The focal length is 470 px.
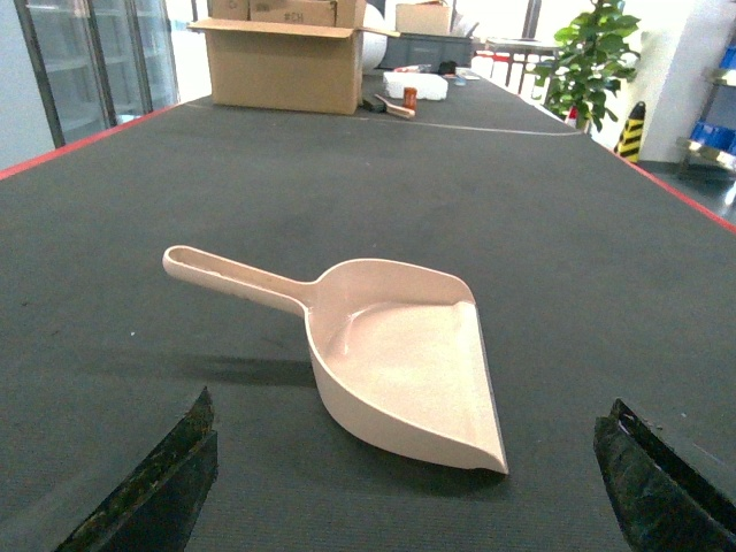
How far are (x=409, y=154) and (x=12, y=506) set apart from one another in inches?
37.98

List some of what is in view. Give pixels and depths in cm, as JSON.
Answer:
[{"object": "tray", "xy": [391, 357], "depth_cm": 42.7}]

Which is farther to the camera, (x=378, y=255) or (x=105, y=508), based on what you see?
(x=378, y=255)

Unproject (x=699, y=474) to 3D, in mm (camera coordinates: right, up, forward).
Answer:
(52, -30, 74)

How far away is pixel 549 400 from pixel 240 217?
0.51m

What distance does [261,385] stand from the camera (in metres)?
0.39

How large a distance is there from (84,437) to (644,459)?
36.6 centimetres

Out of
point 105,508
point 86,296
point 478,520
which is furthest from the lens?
point 86,296

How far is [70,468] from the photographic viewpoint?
308mm

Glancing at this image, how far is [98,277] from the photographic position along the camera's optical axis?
0.52 meters

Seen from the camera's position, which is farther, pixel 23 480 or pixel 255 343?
pixel 255 343

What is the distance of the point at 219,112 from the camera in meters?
1.39

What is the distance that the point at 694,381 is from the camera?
430 millimetres

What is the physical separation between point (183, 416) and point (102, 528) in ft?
0.07

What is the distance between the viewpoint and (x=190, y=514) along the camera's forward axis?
0.09 metres

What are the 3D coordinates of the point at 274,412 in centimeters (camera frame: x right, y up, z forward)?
(-8.2, -9.7, 36.4)

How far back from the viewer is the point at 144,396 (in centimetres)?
36.8

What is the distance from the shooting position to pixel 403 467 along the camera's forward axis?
0.33m
